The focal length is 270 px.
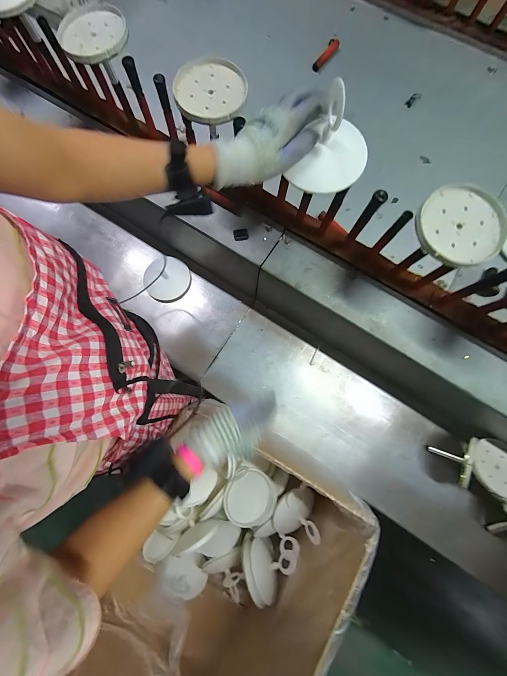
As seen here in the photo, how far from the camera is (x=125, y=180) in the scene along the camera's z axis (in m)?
0.325

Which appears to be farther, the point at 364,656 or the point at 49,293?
the point at 364,656

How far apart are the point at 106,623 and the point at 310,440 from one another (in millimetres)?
707

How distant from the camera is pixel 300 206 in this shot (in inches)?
21.37

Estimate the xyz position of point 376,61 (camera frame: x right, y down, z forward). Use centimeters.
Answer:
(31.0, -71.0, 70.3)

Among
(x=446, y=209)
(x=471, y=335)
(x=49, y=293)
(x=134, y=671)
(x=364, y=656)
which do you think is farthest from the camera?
(x=364, y=656)

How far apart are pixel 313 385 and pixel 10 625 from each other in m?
0.617

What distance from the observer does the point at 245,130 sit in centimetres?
35.5

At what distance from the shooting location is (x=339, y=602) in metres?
0.467

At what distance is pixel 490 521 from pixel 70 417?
852 mm

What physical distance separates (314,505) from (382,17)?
1.203m

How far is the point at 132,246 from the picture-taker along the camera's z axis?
2.425 ft

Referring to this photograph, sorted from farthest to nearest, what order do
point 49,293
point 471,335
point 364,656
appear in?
point 364,656
point 471,335
point 49,293

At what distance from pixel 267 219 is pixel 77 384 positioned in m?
0.475

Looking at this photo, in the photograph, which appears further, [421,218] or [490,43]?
[490,43]

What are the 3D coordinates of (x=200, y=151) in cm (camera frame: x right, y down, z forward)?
(-7.1, -24.5, 34.6)

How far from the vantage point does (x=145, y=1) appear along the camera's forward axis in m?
0.675

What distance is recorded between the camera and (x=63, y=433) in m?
0.204

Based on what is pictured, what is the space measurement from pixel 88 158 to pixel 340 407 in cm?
67.4

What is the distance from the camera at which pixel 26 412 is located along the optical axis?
0.597 ft

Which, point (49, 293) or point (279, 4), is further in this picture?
point (279, 4)

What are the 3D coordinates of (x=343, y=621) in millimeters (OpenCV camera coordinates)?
(143, 458, 448)

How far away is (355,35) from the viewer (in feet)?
2.232
